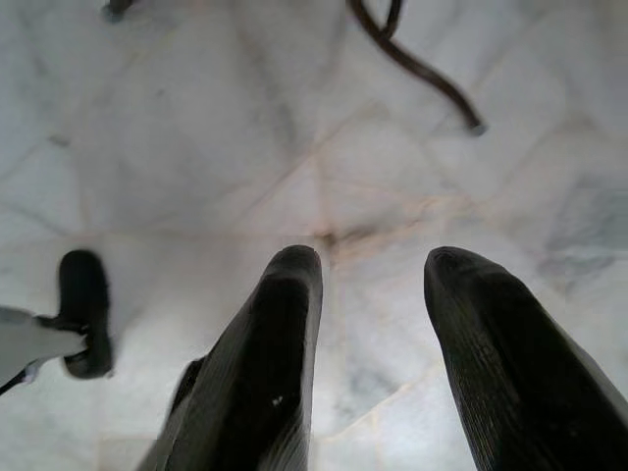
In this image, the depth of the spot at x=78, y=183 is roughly 64.0cm.
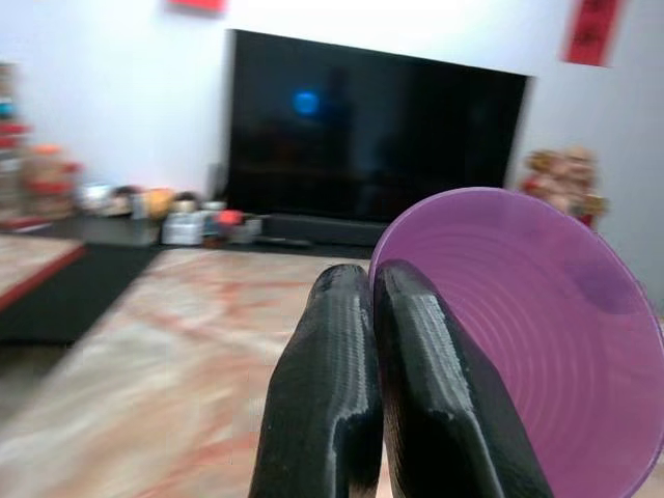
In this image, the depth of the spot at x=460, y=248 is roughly 13.0cm.
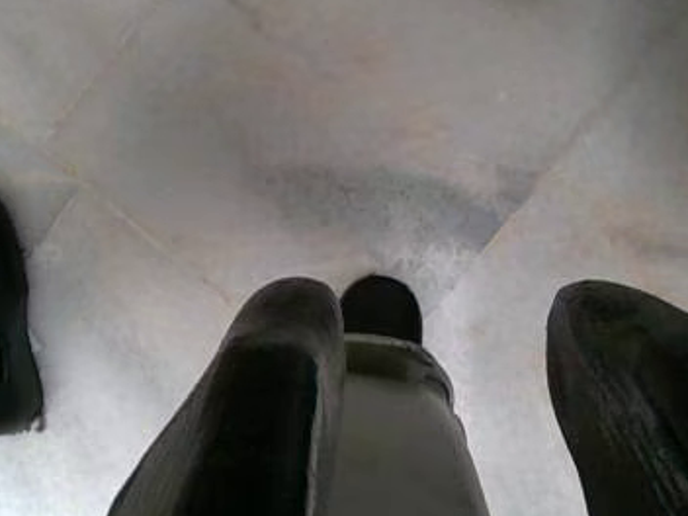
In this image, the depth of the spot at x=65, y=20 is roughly 61.7cm.
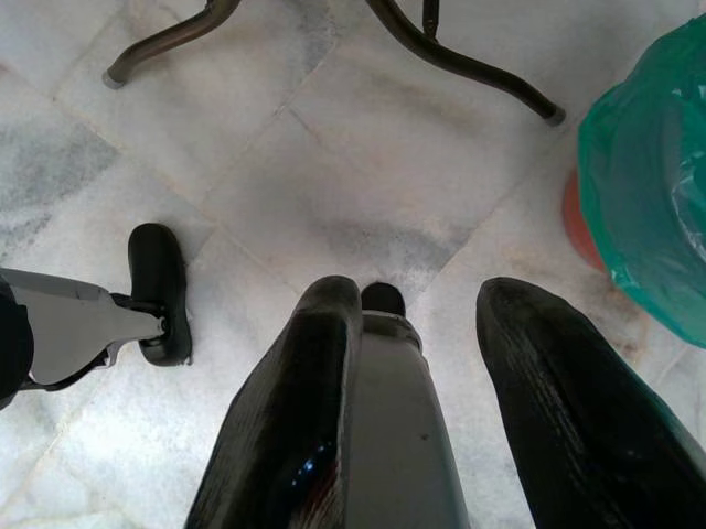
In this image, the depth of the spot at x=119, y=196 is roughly 64.1cm.
